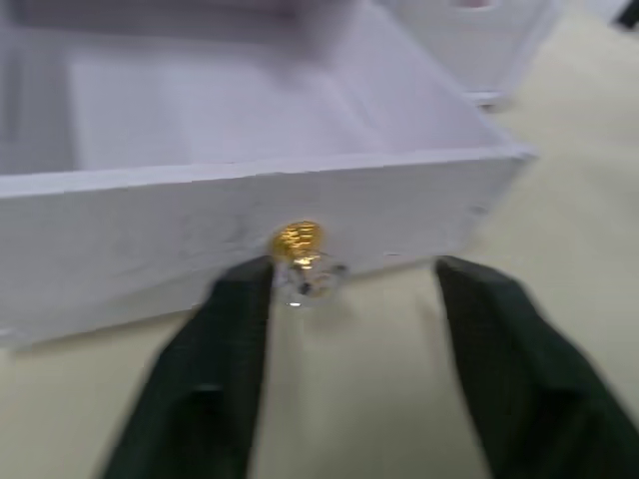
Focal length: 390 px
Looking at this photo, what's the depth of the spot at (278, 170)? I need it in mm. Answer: about 81 mm
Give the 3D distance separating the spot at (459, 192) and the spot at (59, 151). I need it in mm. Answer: about 130 mm
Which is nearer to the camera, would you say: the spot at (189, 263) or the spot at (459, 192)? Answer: the spot at (189, 263)
